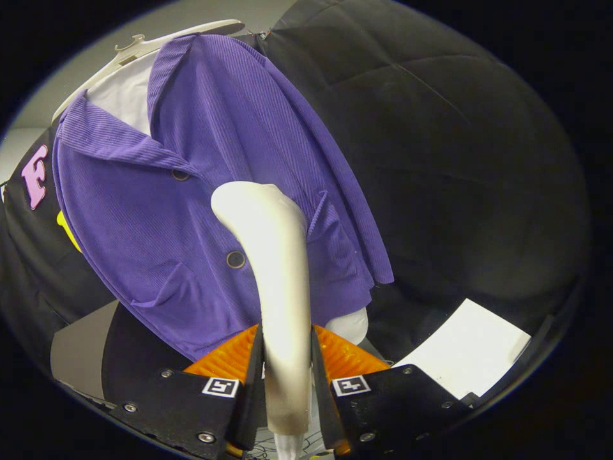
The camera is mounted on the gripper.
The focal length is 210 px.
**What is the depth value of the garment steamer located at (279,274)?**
12.2 centimetres

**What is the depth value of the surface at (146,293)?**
20.9 centimetres

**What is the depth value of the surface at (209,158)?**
18.7 centimetres

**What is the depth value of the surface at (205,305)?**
23.8 centimetres

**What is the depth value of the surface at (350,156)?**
71.5 centimetres

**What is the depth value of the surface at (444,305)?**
63.7 centimetres

